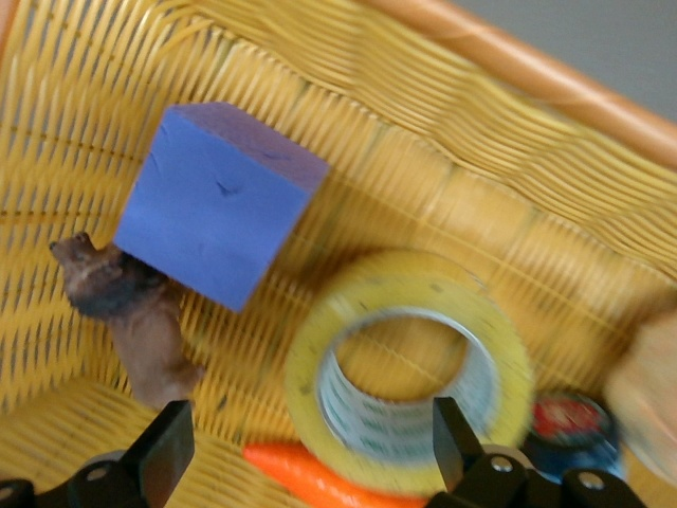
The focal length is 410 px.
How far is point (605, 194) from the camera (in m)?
0.162
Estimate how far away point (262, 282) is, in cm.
22.1
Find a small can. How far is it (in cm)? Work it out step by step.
Position in the image: (572, 433)
Edges: (526, 439), (618, 433)
Span in the image = √((618 - 526)² + (439 - 433)²) = 92 px
True span ≈ 4.4 cm
Depth = focal length · true span / span in the image = 410 · 4.4 / 92 = 19.6 cm
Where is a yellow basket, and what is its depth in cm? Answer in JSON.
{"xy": [485, 158], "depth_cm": 17.8}
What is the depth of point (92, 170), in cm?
19.9
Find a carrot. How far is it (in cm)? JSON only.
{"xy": [290, 465], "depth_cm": 23.8}
